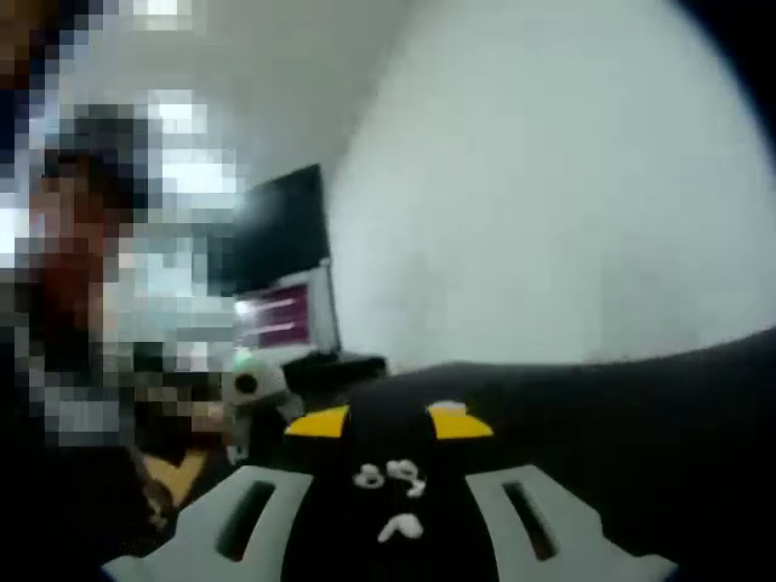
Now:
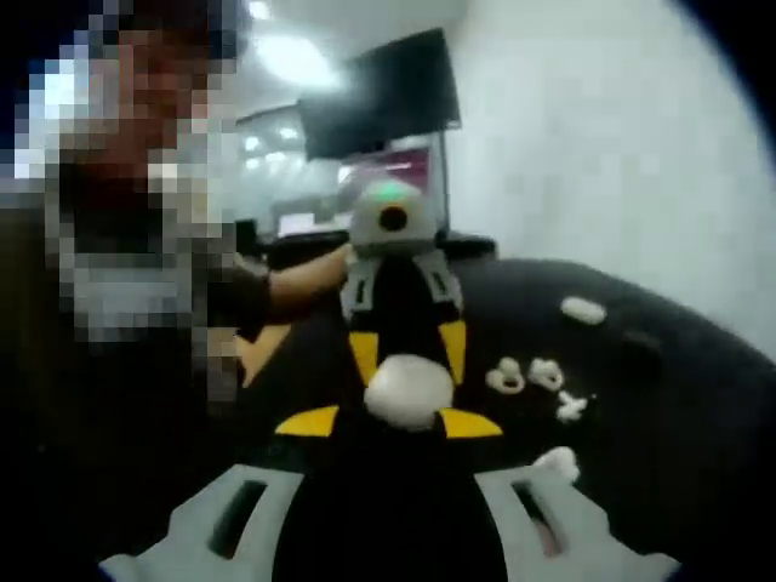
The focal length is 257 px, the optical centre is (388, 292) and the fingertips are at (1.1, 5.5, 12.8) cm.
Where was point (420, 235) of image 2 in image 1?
[272, 393]
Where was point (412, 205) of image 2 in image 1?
[262, 370]
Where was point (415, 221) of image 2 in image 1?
[265, 384]
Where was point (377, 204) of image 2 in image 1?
[234, 369]
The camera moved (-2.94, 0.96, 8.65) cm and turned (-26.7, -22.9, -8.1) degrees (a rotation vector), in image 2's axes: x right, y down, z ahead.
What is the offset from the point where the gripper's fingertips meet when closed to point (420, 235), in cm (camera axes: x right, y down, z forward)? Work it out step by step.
Match in image 1: (272, 393)
Lens distortion: too large to triangulate
Estimated depth ~ 22.3 cm
Right of the camera = (x - centre x) * depth / focal length = (420 - 388) * 22.3 / 257 = 2.8 cm
Down from the camera = (y - centre y) * depth / focal length = (235 - 292) * 22.3 / 257 = -4.9 cm
From the fingertips = (right, down, depth) - fingertips = (2.8, -4.9, 22.3) - (1.1, 5.5, 12.8) = (1.7, -10.4, 9.5) cm
Between the fingers? no
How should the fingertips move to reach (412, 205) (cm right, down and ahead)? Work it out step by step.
Match in image 1: (262, 370)
Lens distortion: too large to triangulate
Estimated depth ~ 20.3 cm
Right of the camera ~ 2.0 cm
Down from the camera ~ -7.2 cm
From the fingertips = (right, down, depth) - fingertips = (2.0, -7.2, 20.3) - (1.1, 5.5, 12.8) = (0.9, -12.7, 7.5) cm
Between the fingers? no
